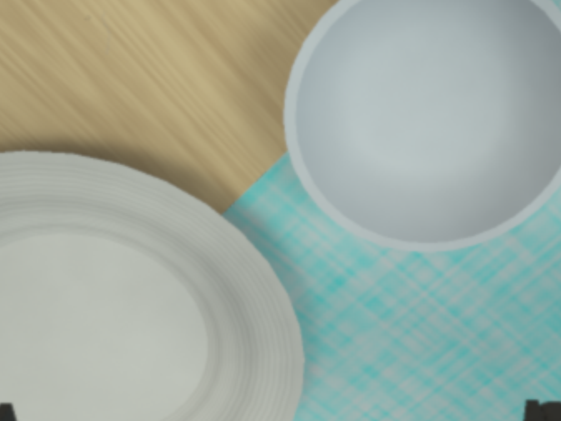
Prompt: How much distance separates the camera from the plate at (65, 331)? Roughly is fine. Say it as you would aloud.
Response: nine inches

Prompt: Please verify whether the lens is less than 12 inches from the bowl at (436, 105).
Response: yep

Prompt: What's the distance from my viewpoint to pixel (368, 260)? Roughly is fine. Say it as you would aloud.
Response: nine inches

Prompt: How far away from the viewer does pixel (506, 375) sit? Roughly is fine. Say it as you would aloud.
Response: nine inches

